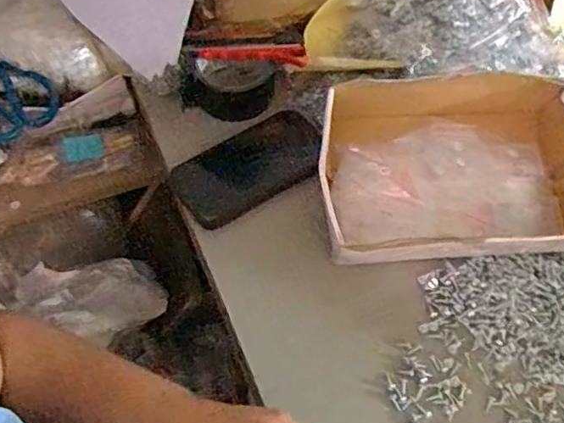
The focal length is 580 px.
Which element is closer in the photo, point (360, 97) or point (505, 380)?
point (505, 380)

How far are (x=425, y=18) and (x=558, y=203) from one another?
247 mm

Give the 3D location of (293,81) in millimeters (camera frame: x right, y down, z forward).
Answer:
(14, -147, 659)

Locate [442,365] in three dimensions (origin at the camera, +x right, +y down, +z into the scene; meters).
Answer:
(0.140, 0.135, 0.497)

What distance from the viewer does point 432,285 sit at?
0.538 metres

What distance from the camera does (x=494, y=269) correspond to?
1.757 ft

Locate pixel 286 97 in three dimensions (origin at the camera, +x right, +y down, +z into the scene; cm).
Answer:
(0.5, -13.0, 66.3)

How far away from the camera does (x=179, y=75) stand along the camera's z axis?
2.143ft

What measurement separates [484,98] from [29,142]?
20.19 inches

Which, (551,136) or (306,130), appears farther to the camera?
(306,130)

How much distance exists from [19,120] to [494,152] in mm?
519

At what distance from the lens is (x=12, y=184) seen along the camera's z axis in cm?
68.4

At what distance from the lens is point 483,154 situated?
0.584 m

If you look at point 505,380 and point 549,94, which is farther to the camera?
point 549,94

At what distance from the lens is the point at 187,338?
2.994ft

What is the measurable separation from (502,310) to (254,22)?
1.342 ft

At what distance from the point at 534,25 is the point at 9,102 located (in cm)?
59.6

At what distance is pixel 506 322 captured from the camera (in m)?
0.514

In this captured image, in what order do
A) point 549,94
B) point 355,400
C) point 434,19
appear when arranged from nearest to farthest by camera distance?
point 355,400 < point 549,94 < point 434,19

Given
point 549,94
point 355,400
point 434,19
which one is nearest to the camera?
point 355,400

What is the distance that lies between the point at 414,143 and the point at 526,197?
0.403 ft

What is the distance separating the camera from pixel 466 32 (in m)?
0.612

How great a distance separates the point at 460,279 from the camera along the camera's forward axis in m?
0.537
